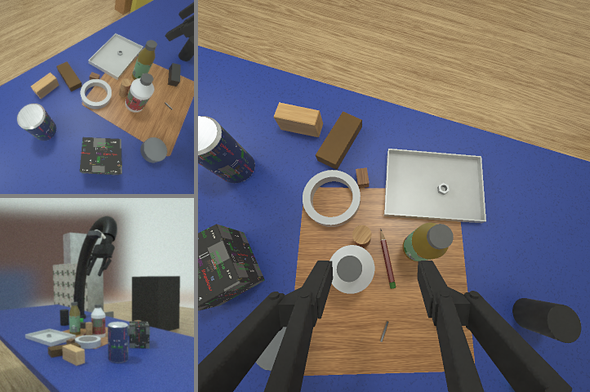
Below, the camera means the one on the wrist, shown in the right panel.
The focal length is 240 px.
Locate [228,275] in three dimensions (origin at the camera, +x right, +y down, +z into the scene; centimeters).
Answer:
(-22.8, 10.8, 31.6)

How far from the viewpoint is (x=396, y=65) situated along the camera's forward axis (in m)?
1.357

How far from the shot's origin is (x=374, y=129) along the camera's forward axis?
50.6cm

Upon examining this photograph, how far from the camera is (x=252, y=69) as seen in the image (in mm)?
515

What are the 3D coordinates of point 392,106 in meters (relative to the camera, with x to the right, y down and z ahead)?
(-0.005, -0.196, 0.528)

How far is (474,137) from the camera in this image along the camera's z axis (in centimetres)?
52.8

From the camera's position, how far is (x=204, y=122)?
0.337 meters

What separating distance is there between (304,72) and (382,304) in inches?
51.23

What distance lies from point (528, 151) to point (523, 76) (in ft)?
3.840

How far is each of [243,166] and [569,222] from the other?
626 millimetres

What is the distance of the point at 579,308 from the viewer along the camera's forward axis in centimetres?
44.6

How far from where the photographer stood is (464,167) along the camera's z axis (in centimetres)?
49.8

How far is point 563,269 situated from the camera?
0.464 m

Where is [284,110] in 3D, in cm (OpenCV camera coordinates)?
(-20.9, -16.1, 44.3)

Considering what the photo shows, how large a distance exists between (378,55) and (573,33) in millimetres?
1259

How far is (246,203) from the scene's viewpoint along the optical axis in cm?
42.9
